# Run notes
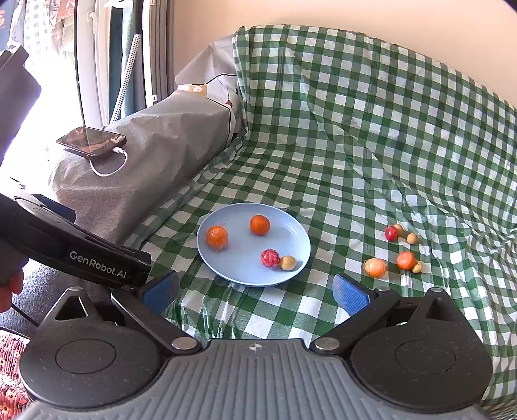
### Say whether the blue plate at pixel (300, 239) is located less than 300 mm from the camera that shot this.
No.

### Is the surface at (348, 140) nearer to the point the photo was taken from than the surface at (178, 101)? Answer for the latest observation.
No.

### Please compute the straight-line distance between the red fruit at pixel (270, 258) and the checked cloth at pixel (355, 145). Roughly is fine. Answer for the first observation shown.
Straight line: 448 mm.

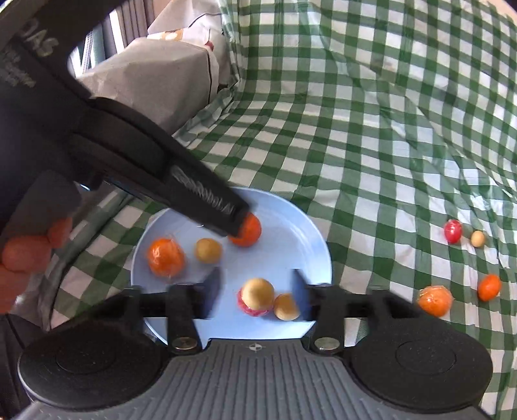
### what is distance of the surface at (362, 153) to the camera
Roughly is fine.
About 379 mm.

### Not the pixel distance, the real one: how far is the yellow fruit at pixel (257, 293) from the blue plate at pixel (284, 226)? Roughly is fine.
About 94 mm.

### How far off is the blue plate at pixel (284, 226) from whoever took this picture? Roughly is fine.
About 269 mm from the camera.

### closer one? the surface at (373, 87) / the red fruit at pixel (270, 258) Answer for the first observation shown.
The red fruit at pixel (270, 258) is in front.

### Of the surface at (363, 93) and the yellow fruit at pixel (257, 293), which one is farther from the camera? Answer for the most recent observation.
The more distant is the surface at (363, 93).

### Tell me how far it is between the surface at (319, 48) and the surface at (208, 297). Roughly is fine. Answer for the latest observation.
About 526 mm, straight-line.

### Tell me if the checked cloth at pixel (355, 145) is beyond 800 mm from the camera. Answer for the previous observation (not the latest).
No.

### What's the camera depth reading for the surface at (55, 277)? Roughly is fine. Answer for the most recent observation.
Its depth is about 193 mm.

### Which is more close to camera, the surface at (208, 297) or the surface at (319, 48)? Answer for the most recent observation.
Going with the surface at (208, 297).

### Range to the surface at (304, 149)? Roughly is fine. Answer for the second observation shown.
The depth is 382 mm.

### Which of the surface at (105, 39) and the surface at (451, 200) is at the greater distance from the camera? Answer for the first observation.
The surface at (105, 39).

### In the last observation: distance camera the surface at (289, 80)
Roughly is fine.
It's 462 mm away.

